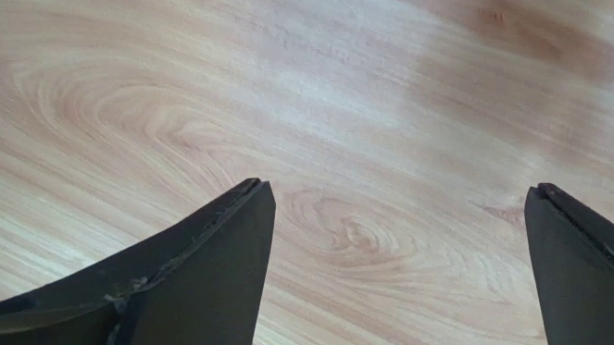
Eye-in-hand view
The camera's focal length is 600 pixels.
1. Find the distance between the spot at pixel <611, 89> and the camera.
Around 18.4 centimeters.
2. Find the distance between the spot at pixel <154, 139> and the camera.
Around 25.6 centimeters.
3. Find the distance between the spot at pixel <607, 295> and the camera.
Around 8.4 centimeters.
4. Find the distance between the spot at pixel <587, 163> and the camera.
Around 19.7 centimeters.
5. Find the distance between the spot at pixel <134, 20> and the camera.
Around 23.7 centimeters.
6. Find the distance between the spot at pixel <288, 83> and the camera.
Around 22.5 centimeters.
